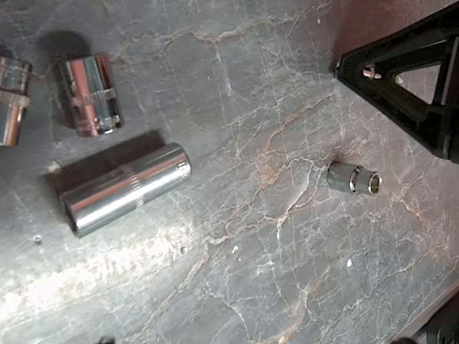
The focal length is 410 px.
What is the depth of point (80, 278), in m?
0.156
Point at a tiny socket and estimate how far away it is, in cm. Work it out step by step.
Location: (354, 179)
Edge pixels: (324, 172), (380, 185)
Size in pixels = √((380 − 324)² + (185 − 172)²) = 57 px
Actual size ≈ 3.3 cm
Depth = focal length × actual size ÷ size in pixels = 410 × 3.3 ÷ 57 = 23.7 cm
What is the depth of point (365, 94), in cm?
22.2
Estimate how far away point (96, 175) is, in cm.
15.7
